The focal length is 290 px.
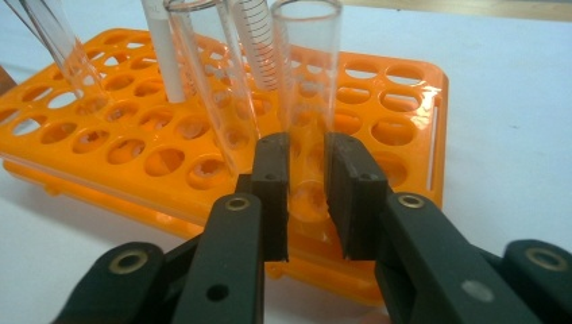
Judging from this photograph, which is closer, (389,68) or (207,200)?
(207,200)

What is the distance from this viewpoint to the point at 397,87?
0.488 feet

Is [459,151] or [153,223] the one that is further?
[459,151]

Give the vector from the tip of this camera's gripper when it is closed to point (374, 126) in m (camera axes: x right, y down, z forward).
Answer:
(0.031, -0.023, 0.020)

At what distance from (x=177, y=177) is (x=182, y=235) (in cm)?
3.5

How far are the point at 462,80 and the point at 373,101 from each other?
0.13 meters

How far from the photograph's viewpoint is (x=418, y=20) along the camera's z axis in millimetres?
298

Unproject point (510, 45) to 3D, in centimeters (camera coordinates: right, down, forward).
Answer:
(19.6, -10.1, 25.3)

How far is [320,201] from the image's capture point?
0.10 m

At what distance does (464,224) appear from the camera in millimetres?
151

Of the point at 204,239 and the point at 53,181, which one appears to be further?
the point at 53,181

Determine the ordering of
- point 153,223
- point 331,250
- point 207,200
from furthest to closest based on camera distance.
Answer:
1. point 153,223
2. point 207,200
3. point 331,250

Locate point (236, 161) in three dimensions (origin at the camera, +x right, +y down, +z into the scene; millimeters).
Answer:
(-17, 0, 102)

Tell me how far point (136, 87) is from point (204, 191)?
94mm

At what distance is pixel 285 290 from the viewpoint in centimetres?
13.5

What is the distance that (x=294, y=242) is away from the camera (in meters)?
0.09

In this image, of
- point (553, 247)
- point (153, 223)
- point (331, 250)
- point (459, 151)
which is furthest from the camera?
point (459, 151)

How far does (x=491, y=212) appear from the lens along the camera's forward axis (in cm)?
15.3

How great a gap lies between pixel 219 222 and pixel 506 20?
34.9 centimetres

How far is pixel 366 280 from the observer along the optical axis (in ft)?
0.29

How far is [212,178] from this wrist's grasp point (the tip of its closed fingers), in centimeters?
4.0

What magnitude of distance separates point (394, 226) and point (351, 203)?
0.01 meters

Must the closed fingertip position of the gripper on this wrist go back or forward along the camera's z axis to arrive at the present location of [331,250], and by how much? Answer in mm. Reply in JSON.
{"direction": "back", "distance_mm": 21}

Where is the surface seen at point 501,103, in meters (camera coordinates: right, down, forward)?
(0.152, -0.041, 0.205)

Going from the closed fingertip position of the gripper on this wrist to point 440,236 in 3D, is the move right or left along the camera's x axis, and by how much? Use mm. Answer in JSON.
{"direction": "right", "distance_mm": 24}

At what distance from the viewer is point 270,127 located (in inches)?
5.05

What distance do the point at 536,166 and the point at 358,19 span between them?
22.0 centimetres
